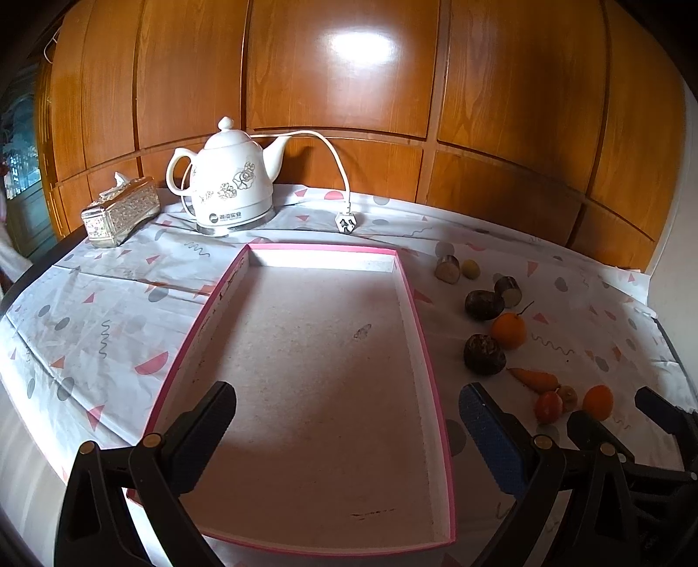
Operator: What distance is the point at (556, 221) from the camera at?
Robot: 439 millimetres
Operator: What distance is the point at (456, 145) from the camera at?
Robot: 415 millimetres
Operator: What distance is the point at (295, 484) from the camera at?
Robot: 137 millimetres
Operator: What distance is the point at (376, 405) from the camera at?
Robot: 187 millimetres
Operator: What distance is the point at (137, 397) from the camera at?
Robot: 165 millimetres
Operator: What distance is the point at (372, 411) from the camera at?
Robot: 183 millimetres
